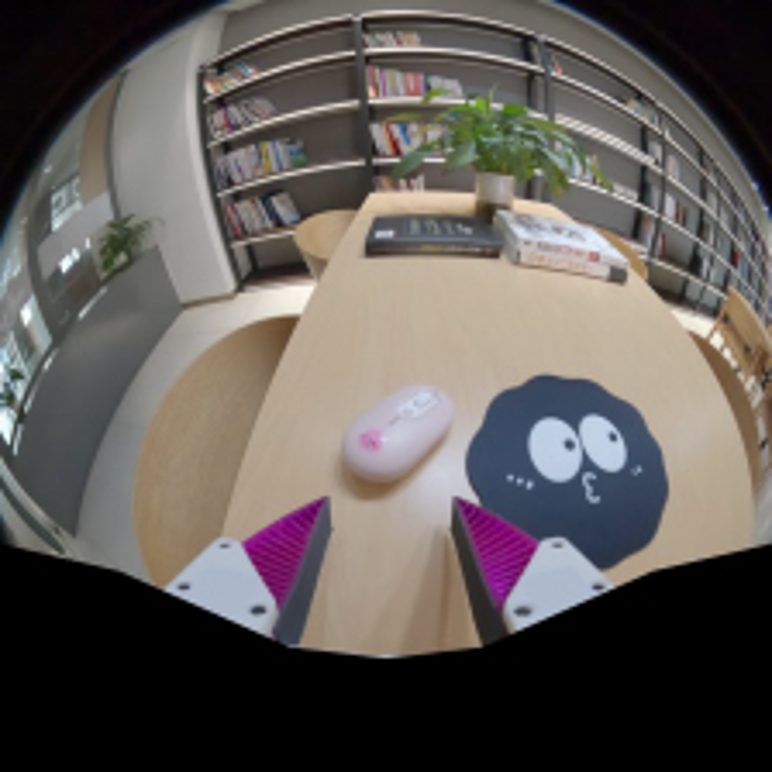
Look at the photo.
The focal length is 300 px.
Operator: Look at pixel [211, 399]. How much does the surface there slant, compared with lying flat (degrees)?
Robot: 68
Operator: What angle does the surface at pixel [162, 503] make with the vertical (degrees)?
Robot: 25
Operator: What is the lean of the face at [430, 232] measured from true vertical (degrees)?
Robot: 89
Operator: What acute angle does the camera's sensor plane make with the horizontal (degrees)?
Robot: 42
